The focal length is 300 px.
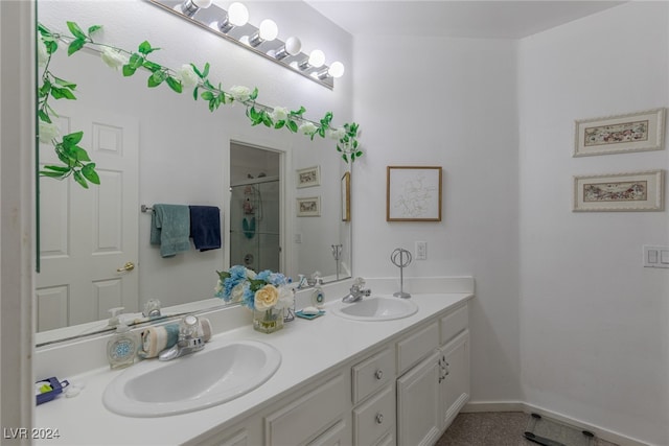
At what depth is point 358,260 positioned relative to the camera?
1.97 meters

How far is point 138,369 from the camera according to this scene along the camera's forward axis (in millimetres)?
924

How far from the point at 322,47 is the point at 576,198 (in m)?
1.76

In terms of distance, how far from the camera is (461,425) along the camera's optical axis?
1.85 m

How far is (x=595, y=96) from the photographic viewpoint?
1751 millimetres

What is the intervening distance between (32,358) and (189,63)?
47.9 inches

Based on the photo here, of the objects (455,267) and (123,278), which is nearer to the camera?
(123,278)

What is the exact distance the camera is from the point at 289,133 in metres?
1.61

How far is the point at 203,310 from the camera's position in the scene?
47.1 inches

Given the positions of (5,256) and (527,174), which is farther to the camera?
(527,174)

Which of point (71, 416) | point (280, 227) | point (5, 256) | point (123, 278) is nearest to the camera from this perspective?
point (5, 256)

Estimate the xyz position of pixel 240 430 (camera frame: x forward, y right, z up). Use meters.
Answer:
(0.75, -0.23, -0.52)

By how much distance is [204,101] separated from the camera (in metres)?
1.25

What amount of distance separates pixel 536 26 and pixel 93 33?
7.59 feet

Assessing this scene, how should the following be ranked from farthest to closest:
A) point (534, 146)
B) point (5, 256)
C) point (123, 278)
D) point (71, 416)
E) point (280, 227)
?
point (534, 146)
point (280, 227)
point (123, 278)
point (71, 416)
point (5, 256)

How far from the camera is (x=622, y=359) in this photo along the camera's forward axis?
1677mm

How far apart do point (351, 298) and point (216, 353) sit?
0.84 m

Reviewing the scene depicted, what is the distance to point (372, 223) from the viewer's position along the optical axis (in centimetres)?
197

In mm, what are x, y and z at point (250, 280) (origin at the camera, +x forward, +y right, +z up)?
(1236, -345, -236)

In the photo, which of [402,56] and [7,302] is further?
[402,56]

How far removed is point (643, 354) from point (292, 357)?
6.32 ft

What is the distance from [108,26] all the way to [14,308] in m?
1.10

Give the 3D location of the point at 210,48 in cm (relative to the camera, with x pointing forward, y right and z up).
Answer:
(131, -54, 76)
